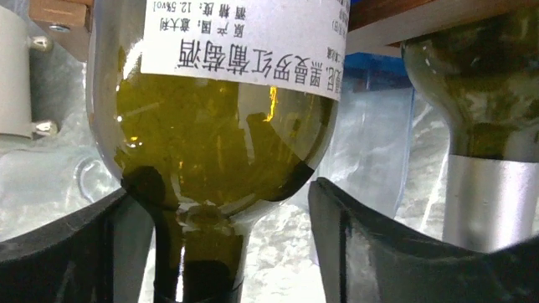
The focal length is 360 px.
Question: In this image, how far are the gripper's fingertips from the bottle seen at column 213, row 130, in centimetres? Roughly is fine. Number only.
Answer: 6

